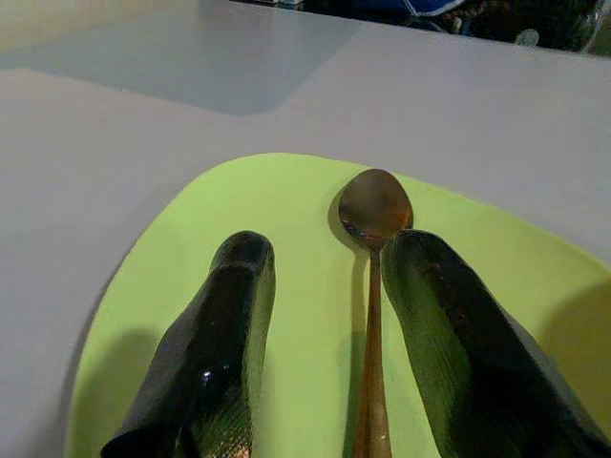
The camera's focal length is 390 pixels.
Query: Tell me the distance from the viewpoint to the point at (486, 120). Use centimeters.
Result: About 34.1cm from the camera.
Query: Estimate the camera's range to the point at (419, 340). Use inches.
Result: Estimated at 3.3in.
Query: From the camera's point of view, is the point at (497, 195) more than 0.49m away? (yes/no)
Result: No.
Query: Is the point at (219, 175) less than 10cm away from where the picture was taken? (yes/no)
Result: No.
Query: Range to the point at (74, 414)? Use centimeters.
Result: It's about 12.3cm away.
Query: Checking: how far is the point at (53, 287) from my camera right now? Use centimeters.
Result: That's 17.3cm.
